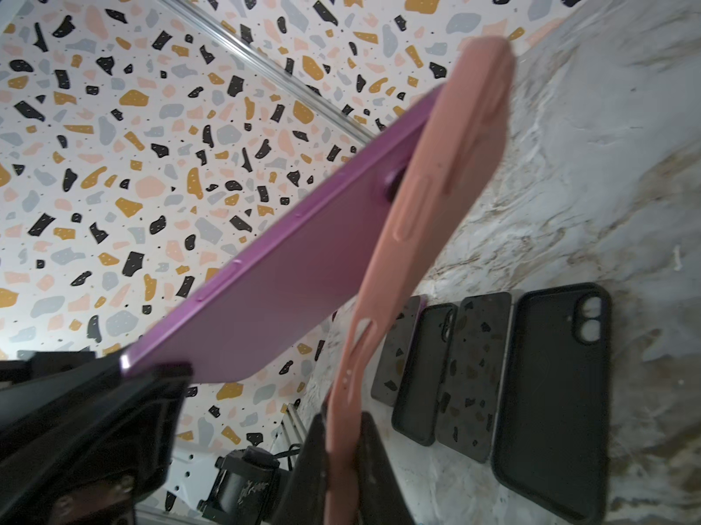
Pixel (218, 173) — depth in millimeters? 762
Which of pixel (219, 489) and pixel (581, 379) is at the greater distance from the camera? pixel (219, 489)
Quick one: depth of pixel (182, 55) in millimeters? 753
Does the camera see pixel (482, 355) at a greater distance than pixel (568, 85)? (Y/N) N
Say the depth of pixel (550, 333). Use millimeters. 250
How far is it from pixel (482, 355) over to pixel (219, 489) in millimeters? 365
